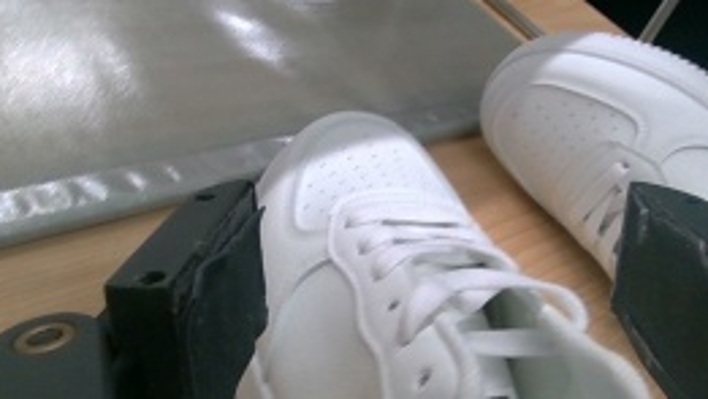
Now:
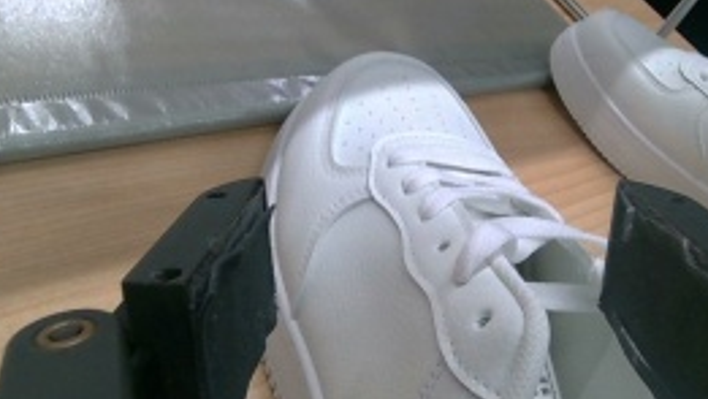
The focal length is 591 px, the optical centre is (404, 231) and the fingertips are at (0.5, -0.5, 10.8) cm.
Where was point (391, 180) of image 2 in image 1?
[348, 241]
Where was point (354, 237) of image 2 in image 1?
[314, 300]
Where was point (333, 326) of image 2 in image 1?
[299, 389]
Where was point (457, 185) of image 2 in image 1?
[411, 241]
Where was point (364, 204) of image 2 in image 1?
[324, 267]
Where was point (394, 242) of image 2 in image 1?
[349, 304]
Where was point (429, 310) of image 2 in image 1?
[378, 371]
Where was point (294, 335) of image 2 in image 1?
[266, 398]
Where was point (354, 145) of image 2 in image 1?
[315, 207]
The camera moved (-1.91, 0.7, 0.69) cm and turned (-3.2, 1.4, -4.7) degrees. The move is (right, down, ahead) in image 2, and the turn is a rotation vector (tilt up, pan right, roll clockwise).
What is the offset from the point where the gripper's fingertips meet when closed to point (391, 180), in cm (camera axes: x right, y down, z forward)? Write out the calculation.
Match in image 1: (348, 241)
Lens distortion: small
Corrected for the turn = (348, 241) rotated by (3.2, -1.4, 4.7) degrees = (334, 203)
Parallax in x = 334 - 391 = -57 px
Pixels from centre = 334 - 404 = -70 px
Depth = (focal length · move right - pixels from centre · move ahead) / parallax = (591 · (-1.91) - (-70) · 0.69) / (-57) = (-1128.81 - (-48.3)) / (-57) = -1080.51 / (-57) = 19.0 cm
Right of the camera = (x - centre x) · depth / focal length = (391 - 404) · 19.0 / 591 = -0.4 cm
Down from the camera = (y - centre y) · depth / focal length = (180 - 231) · 19.0 / 591 = -1.6 cm
From the fingertips = (right, down, depth) - fingertips = (-0.4, -1.6, 19.0) - (0.5, -0.5, 10.8) = (-0.9, -1.1, 8.2) cm
Between the fingers? no
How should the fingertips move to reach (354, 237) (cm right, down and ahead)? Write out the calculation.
Match in image 1: (314, 300)
Lens distortion: small
Corrected for the turn = (314, 300) rotated by (3.2, -1.4, 4.7) degrees = (296, 259)
Parallax in x = 296 - 354 = -58 px
Pixels from centre = 296 - 404 = -108 px
Depth = (focal length · move right - pixels from centre · move ahead) / parallax = (591 · (-1.91) - (-108) · 0.69) / (-58) = (-1128.81 - (-74.52)) / (-58) = -1054.29 / (-58) = 18.2 cm
Right of the camera = (x - centre x) · depth / focal length = (354 - 404) · 18.2 / 591 = -1.5 cm
Down from the camera = (y - centre y) · depth / focal length = (237 - 231) · 18.2 / 591 = 0.2 cm
From the fingertips = (right, down, depth) - fingertips = (-1.5, 0.2, 18.2) - (0.5, -0.5, 10.8) = (-2.0, 0.7, 7.4) cm
Between the fingers? no
